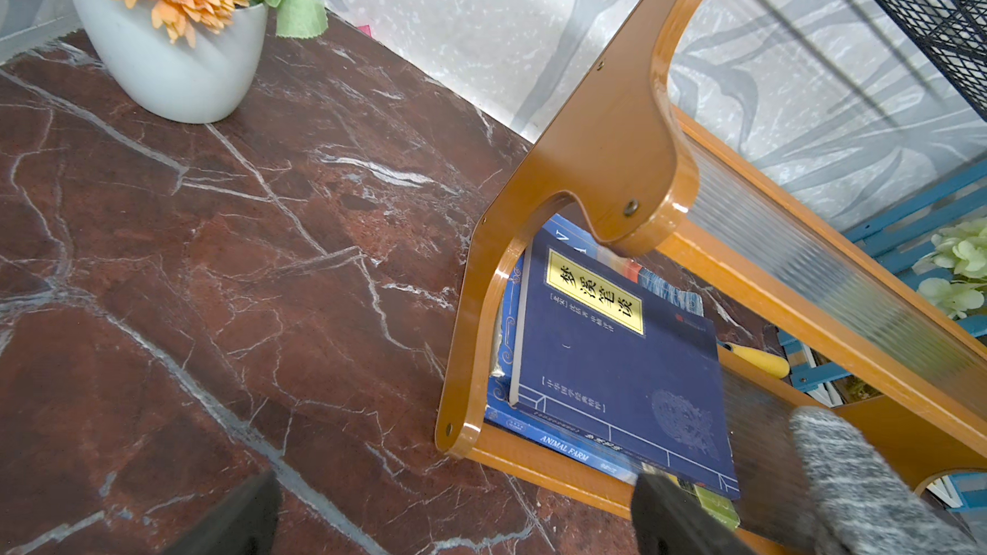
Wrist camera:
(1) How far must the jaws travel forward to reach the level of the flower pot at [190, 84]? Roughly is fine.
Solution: 19cm
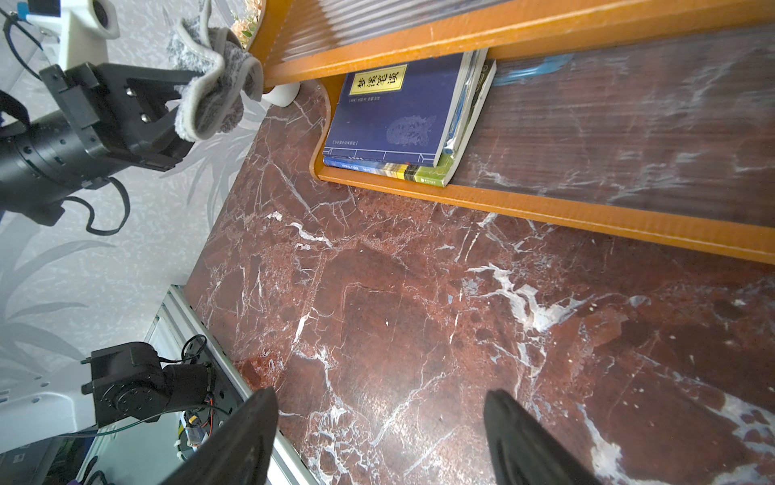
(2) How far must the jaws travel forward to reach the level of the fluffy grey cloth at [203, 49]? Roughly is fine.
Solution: 21cm
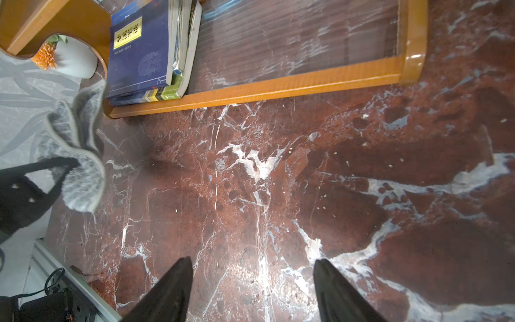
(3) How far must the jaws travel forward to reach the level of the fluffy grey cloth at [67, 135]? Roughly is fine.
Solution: 16cm
